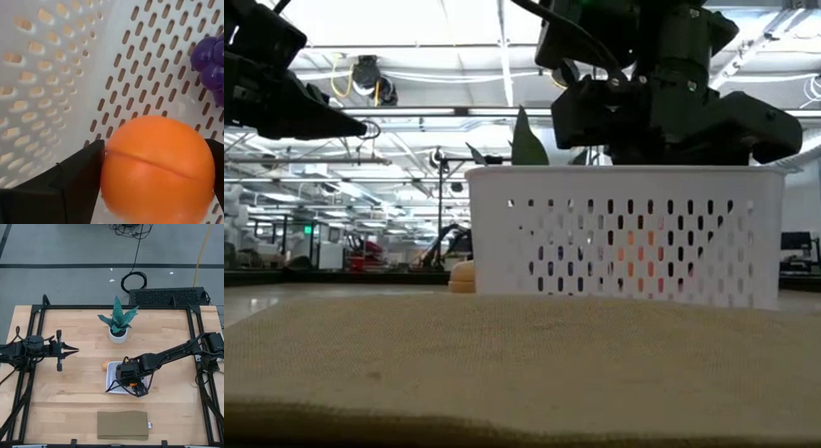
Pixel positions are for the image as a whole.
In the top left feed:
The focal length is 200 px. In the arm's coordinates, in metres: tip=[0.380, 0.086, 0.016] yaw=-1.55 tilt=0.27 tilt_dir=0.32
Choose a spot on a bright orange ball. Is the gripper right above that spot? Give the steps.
Bright orange ball: at (156, 172)
Spot straight below the gripper: (153, 146)
Error right in the image ≈ 0.001 m
Error up in the image ≈ 0.000 m
Image right, in the arm's axes = (cos(yaw), sin(yaw)) = (cos(-1.55), sin(-1.55)) = (0.021, -1.000)
Image up, in the arm's axes = (-sin(yaw), cos(yaw)) = (1.000, 0.021)
Move = error right * image right + error up * image up = 0.001 * (0.021, -1.000) + 0.000 * (1.000, 0.021) = (0.000, -0.001) m
Goal = tip + move = (0.380, 0.086) + (0.000, -0.001) = (0.380, 0.085) m
Length of the move = sqrt(0.000^2 + (-0.001)^2) = 0.001 m
Lined up (within 0.02 m)? 0.001 < 0.02, so yes
